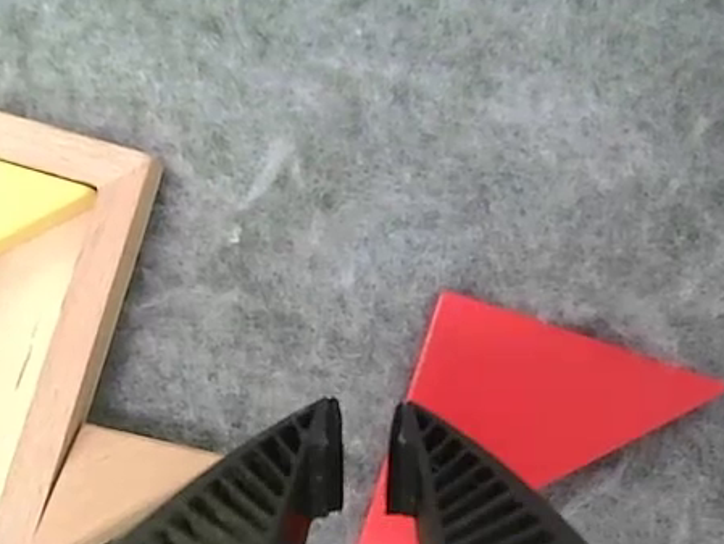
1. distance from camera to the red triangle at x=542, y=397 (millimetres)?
160 millimeters.
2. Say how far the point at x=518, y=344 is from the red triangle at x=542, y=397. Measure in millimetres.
13 millimeters.
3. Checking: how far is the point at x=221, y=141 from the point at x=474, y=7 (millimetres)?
70 millimeters.
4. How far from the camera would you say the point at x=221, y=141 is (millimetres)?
178 millimeters.
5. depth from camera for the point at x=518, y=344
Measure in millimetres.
161 millimeters.
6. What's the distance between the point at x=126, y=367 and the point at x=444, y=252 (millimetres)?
79 millimeters.
